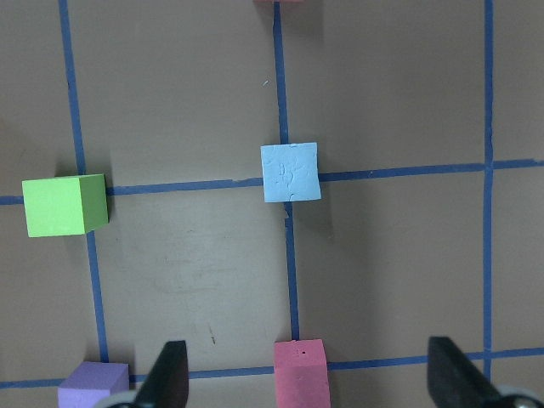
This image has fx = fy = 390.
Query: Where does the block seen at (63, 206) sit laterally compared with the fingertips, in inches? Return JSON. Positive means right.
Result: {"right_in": -9.2}
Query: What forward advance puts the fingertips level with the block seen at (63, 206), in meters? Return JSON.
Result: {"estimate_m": 0.253}
